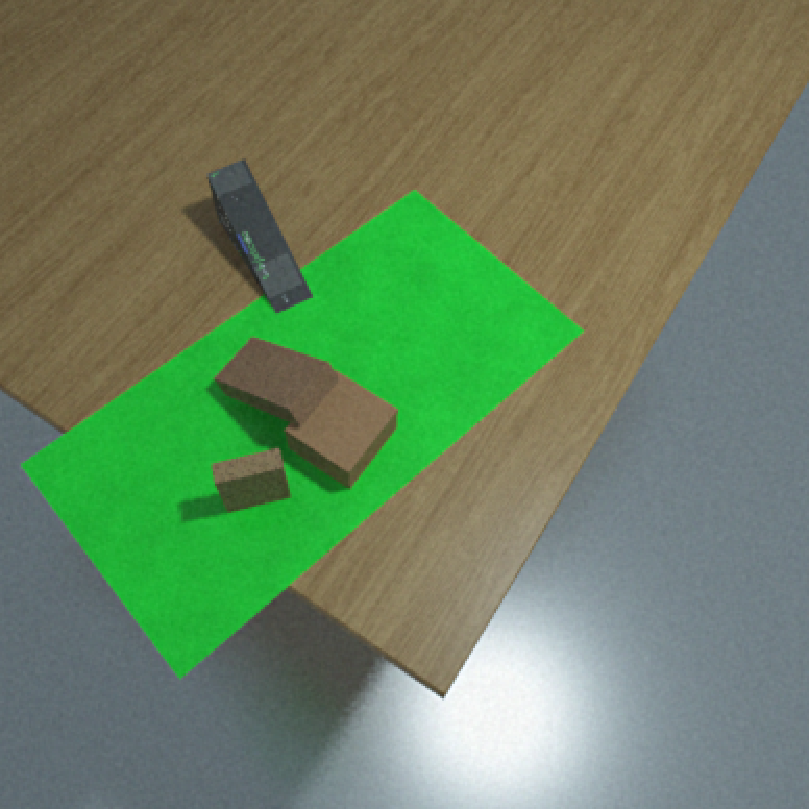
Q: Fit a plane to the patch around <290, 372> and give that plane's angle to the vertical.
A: 64 deg
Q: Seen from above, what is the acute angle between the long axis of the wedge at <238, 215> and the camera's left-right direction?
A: 59 deg
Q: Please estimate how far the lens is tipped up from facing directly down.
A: 27 deg
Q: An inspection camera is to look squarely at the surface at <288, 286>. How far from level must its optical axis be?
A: 64 deg
